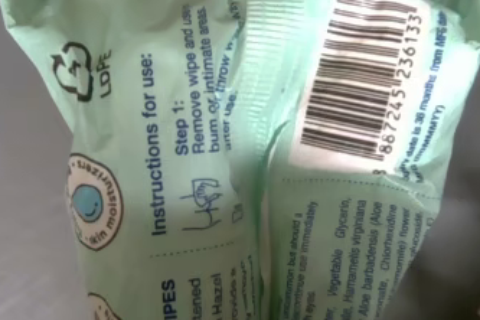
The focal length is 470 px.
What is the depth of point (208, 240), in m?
0.062
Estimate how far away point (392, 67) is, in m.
0.063
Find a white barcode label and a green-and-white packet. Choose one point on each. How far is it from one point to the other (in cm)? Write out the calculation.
White barcode label: pixel (365, 82), depth ~ 6.3 cm
Green-and-white packet: pixel (208, 58), depth ~ 6.1 cm
Gap in the image plane ~ 2.1 cm
Depth gap = 6.3 - 6.1 = 0.2 cm
Total distance = sqrt(gap in the image plane**2 + depth gap**2) = sqrt(2.1**2 + 0.2**2) = 2.1 cm
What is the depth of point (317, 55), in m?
0.064
